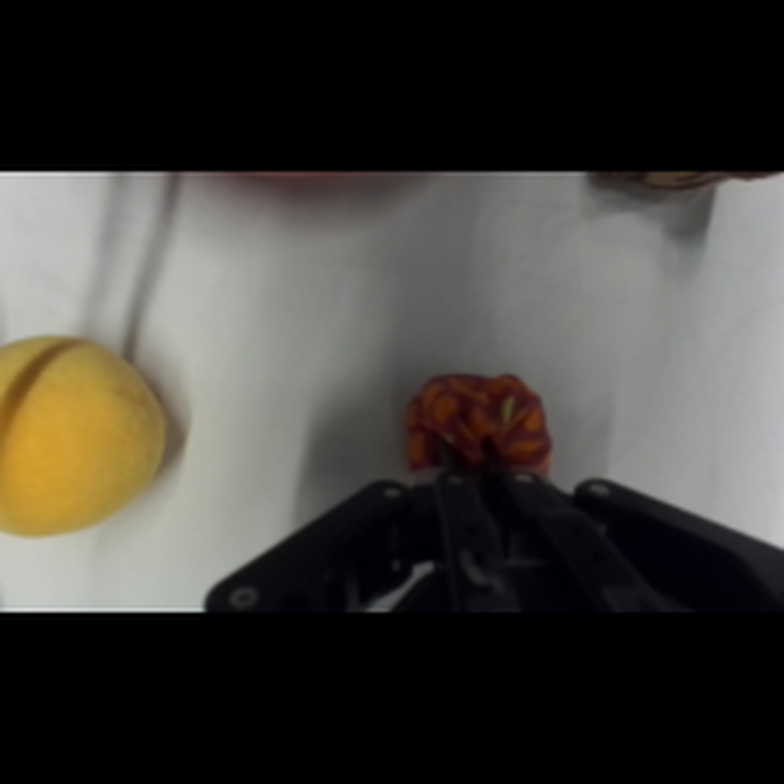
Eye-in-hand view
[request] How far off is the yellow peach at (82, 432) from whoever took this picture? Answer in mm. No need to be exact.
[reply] 129 millimeters.
